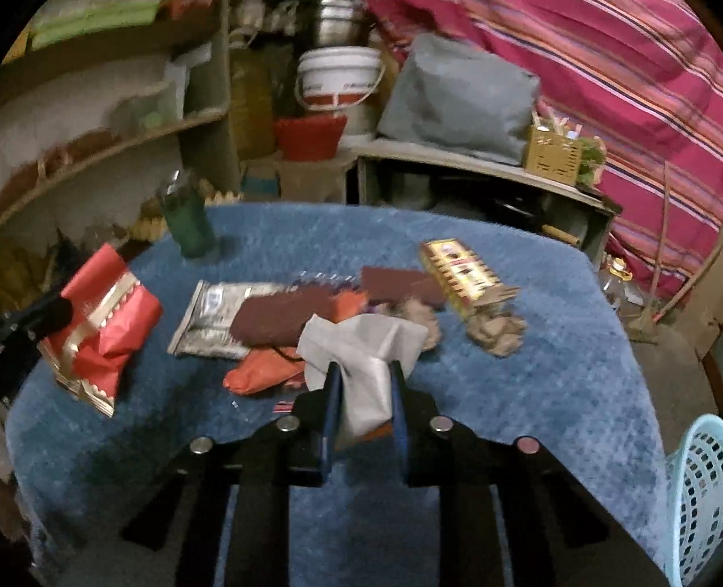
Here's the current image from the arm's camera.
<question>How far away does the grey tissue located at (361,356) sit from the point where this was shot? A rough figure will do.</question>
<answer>about 11 cm</answer>
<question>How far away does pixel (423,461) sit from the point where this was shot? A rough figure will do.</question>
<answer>about 6 cm</answer>
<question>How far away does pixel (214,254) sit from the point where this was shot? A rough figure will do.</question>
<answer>about 37 cm</answer>
